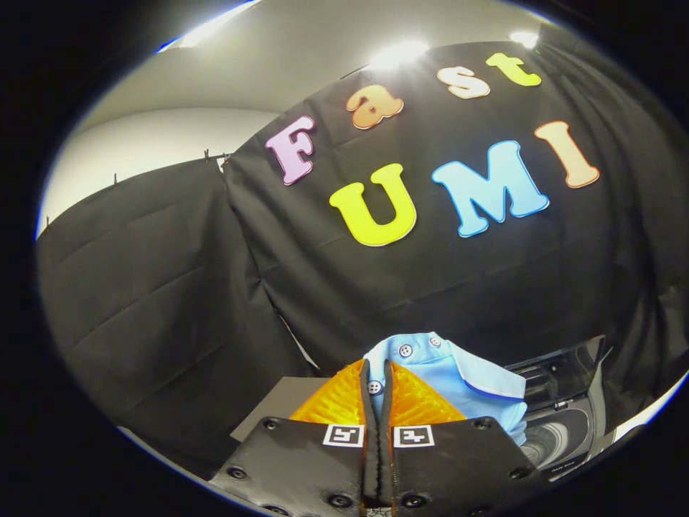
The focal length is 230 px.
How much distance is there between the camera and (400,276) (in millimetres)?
884

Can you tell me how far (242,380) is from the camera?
76.2 centimetres

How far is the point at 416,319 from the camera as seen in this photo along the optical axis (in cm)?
89.0

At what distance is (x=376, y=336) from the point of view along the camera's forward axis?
0.975 m

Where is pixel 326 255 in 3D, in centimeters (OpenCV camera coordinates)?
(-7.6, -1.2, 96.7)

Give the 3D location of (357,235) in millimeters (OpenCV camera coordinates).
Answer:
(50, -102, 917)

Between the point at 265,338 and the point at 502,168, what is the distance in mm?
1189

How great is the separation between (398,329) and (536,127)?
1.099 m

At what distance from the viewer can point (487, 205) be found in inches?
26.28

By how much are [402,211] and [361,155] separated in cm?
30.9

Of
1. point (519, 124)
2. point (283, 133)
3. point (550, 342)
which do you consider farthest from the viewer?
point (283, 133)

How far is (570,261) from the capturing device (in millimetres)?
548

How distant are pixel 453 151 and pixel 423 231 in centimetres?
35.7

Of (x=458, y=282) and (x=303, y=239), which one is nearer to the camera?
(x=458, y=282)

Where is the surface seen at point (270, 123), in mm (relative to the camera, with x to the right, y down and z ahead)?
(-420, -807, 994)

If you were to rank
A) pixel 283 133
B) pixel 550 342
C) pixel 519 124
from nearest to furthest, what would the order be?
pixel 519 124
pixel 550 342
pixel 283 133

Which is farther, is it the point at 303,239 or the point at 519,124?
the point at 303,239

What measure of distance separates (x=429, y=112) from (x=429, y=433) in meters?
0.971

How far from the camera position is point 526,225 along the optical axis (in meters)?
0.616

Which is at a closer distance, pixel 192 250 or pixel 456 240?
pixel 456 240

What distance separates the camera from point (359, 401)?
0.291ft

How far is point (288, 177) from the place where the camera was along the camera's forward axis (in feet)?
3.203

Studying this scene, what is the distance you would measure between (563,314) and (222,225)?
155.9 centimetres
